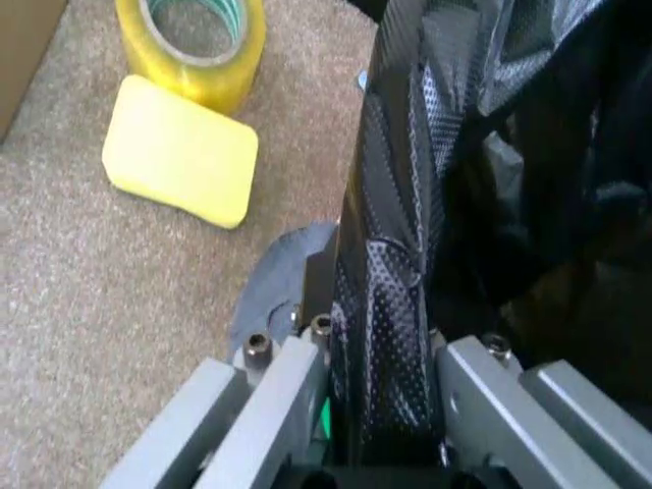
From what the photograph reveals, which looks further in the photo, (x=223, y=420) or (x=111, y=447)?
(x=111, y=447)

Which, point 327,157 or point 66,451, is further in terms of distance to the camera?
point 327,157

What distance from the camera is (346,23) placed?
409 mm

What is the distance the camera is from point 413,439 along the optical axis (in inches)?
3.20

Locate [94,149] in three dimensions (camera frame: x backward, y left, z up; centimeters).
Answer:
(-27.5, 19.4, 6.2)

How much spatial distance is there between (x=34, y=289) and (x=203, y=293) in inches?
4.76

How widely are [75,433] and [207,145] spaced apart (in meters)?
0.194

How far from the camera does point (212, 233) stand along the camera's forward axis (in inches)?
12.01

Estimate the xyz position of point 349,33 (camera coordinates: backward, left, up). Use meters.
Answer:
(-0.408, -0.032, 0.200)

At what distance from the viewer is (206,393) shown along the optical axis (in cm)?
7.1

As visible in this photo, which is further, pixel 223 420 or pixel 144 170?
pixel 144 170

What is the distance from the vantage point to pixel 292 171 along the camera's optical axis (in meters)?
0.350

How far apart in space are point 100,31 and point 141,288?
178 mm

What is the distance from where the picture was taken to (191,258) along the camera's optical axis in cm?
29.4

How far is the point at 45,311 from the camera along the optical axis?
0.246 meters

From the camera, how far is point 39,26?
257 mm

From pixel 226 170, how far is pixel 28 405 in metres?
0.195

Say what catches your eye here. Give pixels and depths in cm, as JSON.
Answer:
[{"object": "yellow sponge", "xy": [182, 150], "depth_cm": 27.7}]
